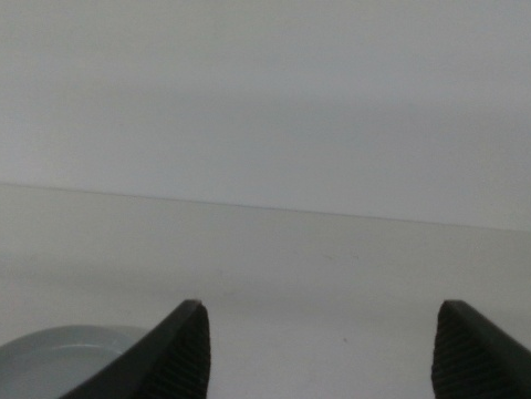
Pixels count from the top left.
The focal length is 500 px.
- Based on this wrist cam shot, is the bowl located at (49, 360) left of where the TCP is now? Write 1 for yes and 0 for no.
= 1
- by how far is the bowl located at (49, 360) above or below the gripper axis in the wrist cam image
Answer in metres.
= down: 0.230
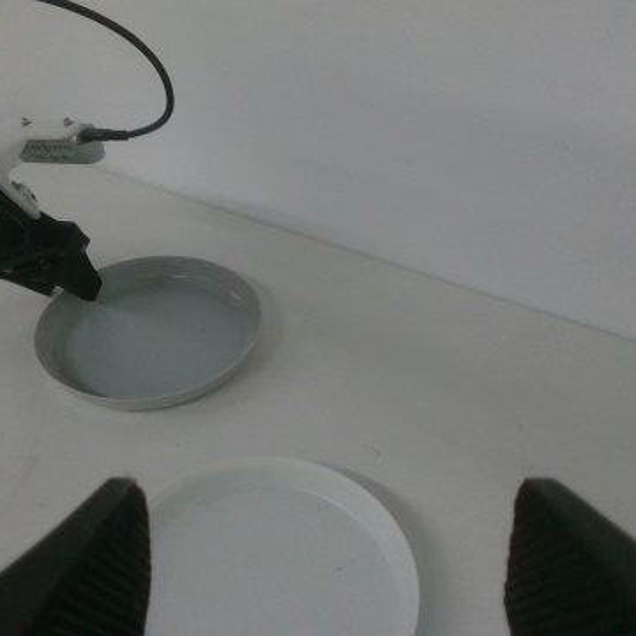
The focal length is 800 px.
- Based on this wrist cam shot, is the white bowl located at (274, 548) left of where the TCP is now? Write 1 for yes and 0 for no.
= 1
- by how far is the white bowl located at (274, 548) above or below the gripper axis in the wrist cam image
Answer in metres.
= down: 0.246
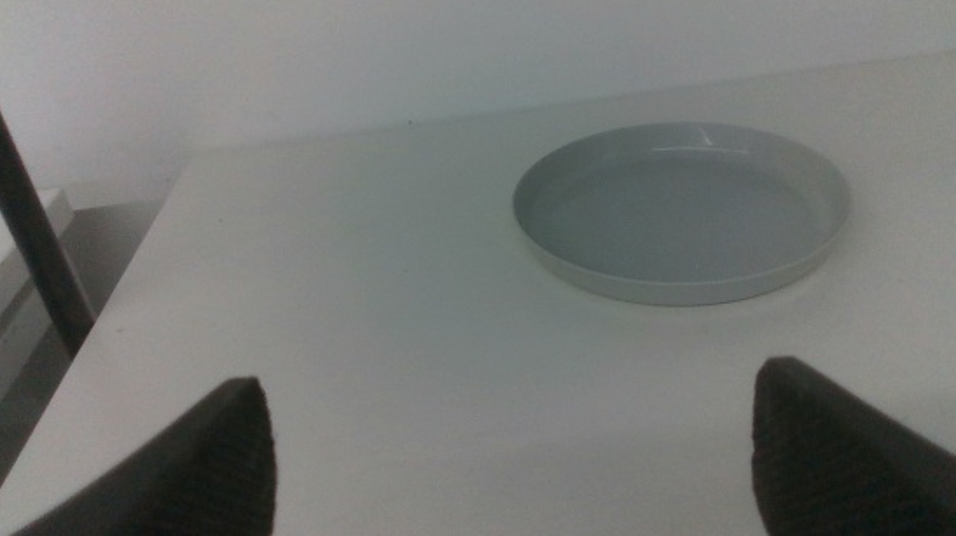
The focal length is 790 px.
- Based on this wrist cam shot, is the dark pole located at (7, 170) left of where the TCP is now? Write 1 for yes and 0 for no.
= 1
